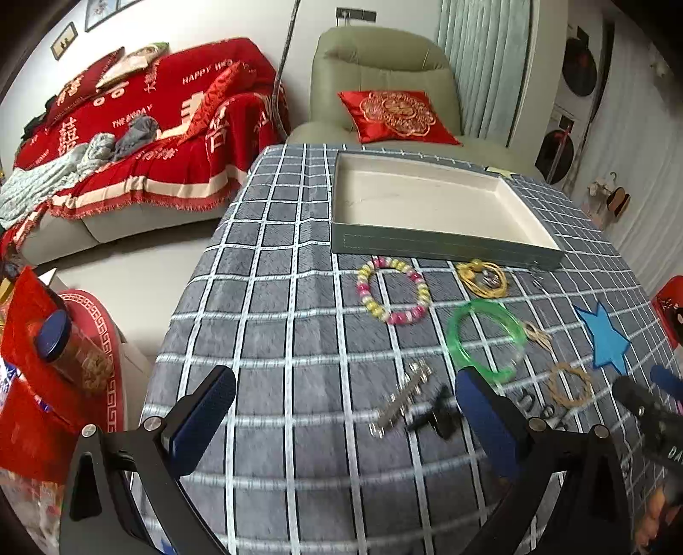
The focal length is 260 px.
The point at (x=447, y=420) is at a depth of 15 centimetres.
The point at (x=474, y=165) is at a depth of 49 centimetres.
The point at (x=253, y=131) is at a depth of 73 centimetres.
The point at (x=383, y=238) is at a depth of 24 centimetres.
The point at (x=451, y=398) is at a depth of 16 centimetres.
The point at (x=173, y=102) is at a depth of 92 centimetres.
